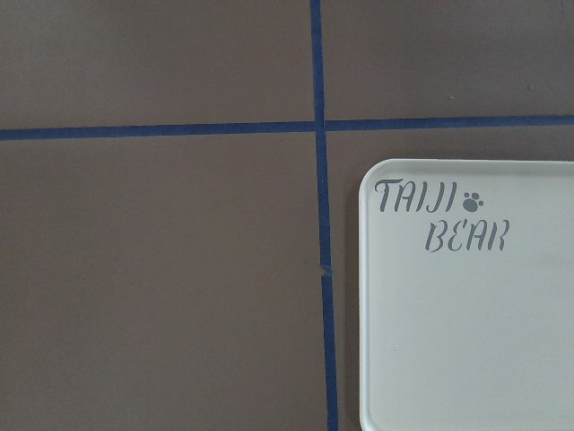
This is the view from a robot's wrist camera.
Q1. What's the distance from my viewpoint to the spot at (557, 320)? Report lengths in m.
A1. 0.395 meters

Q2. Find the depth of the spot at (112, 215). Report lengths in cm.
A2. 38.5 centimeters

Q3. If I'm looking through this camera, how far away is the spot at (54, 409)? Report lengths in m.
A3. 0.376 meters

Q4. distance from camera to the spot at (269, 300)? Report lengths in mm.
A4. 387 millimeters

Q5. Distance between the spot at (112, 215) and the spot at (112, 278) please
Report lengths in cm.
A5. 5.9 centimeters

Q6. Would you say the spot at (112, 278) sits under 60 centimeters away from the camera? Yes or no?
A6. Yes

